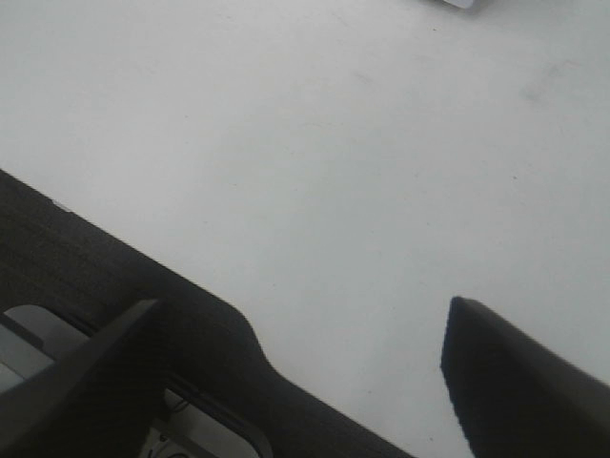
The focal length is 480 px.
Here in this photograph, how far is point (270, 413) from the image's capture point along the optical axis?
0.346 metres

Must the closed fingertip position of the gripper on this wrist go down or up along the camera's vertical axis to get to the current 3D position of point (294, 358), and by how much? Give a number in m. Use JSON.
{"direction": "down", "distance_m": 0.079}

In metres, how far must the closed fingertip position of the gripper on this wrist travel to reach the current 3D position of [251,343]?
0.254

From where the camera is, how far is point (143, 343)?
10.2 centimetres

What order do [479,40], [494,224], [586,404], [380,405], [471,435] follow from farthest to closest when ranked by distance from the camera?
[479,40] → [494,224] → [380,405] → [471,435] → [586,404]

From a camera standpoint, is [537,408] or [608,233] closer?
[537,408]

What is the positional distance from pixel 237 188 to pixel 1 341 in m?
0.205

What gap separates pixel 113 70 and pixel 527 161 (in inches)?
14.46

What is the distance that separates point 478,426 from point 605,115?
0.385 meters

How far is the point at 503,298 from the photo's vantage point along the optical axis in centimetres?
36.2

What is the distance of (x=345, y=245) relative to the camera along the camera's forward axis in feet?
1.243

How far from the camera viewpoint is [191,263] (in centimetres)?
38.0

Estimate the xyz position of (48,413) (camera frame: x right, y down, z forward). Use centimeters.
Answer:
(-3.7, 3.0, 7.0)

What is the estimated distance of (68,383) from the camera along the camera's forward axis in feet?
0.260

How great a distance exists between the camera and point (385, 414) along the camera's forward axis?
0.343 m

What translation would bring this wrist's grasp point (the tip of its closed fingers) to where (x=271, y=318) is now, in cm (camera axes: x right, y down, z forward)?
(-2.6, 5.1, 24.5)

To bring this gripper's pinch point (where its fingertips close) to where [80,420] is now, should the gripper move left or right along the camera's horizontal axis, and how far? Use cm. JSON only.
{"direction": "left", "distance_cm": 3.6}

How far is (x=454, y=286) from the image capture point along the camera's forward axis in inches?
14.42

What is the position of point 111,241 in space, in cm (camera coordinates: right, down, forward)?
(-15.7, 2.5, 38.8)

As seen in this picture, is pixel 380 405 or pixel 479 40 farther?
pixel 479 40

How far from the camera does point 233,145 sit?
0.407 meters

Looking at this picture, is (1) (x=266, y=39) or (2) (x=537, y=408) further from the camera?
(1) (x=266, y=39)

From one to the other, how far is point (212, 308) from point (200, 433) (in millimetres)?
88

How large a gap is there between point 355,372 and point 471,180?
0.178 meters

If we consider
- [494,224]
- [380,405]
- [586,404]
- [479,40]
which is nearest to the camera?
[586,404]

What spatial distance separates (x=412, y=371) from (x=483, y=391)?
0.875 ft

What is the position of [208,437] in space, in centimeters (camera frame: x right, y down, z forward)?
(-7.0, 16.3, 34.4)
